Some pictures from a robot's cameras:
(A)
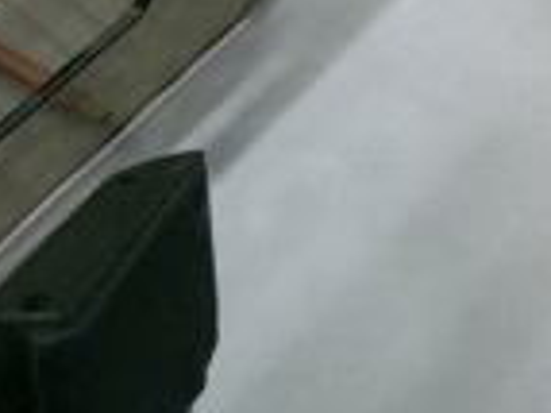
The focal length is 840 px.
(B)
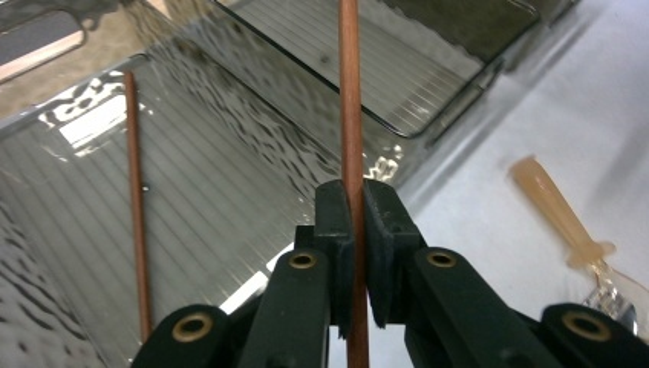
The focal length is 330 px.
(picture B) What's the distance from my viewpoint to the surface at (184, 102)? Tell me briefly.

The estimated depth of the surface at (184, 102) from the camera is 275 millimeters.

